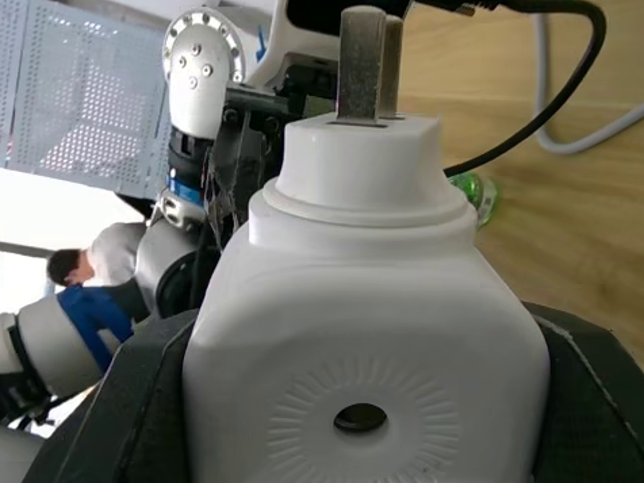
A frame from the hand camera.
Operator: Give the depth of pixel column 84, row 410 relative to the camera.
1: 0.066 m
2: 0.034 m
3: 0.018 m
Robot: 1
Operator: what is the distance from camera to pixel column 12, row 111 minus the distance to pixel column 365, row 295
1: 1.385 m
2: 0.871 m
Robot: 1
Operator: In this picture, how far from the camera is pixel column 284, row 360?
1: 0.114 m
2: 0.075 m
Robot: 2
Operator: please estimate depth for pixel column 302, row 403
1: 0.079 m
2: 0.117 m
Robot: 1
